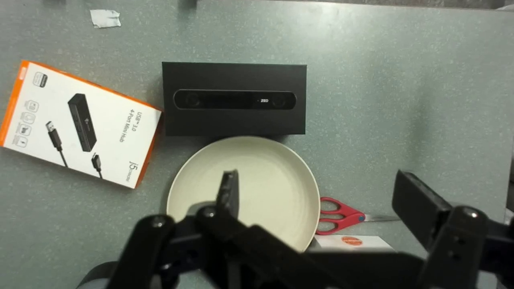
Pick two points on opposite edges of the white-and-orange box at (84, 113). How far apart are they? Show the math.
True span ~ 12.6 cm
Endpoints: (67, 166), (94, 83)
Span in pixels = sqrt((94 - 67)**2 + (166 - 83)**2) = 87 px
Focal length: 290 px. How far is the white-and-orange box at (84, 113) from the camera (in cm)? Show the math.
Depth = focal length * true span / span in pixels = 290 * 12.6 / 87 = 42.0 cm
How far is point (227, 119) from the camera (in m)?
0.43
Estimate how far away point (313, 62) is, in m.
0.49
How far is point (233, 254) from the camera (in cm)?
9.3
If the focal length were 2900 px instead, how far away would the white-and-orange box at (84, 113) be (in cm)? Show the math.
Depth = focal length * true span / span in pixels = 2900 * 12.6 / 87 = 420.0 cm
